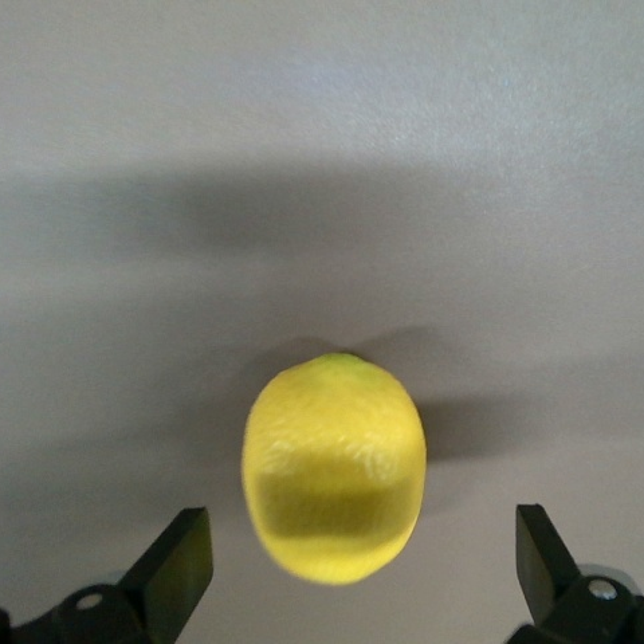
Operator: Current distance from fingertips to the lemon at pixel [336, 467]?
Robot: 0.025 meters.
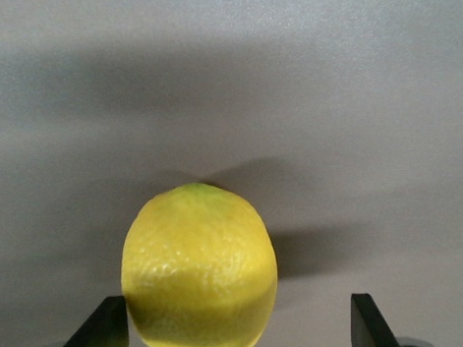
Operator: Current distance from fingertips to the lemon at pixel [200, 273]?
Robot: 0.042 meters.
